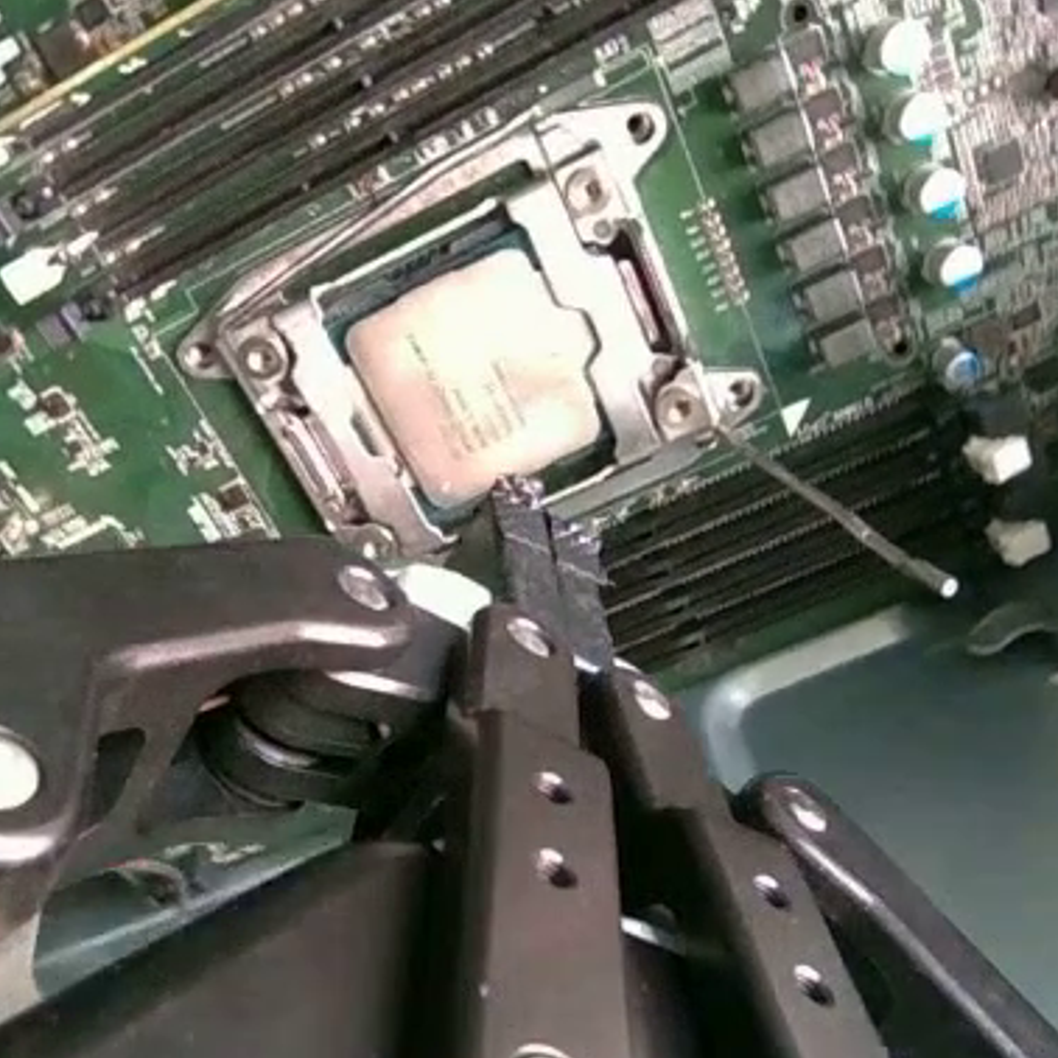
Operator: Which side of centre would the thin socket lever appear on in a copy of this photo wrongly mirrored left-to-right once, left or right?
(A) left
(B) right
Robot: A
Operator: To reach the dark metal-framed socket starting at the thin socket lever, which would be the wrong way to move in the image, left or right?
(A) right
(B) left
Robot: A
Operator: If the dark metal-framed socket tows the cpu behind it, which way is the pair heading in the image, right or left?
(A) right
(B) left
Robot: B
